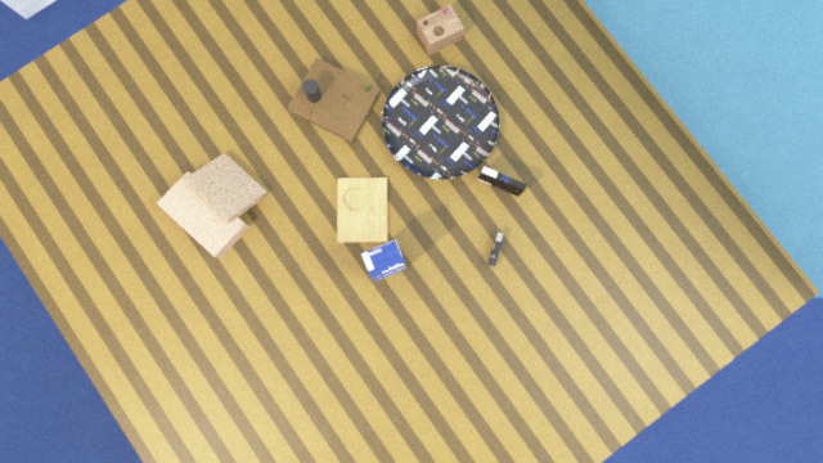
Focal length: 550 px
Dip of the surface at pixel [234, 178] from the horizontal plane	30°
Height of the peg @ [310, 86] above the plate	4.1 cm
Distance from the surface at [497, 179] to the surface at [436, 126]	14.8 cm
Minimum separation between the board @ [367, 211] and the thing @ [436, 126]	3.3 cm
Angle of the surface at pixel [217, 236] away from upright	90°
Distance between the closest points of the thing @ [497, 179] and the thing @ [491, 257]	7.2 cm
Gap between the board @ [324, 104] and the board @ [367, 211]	6.2 cm
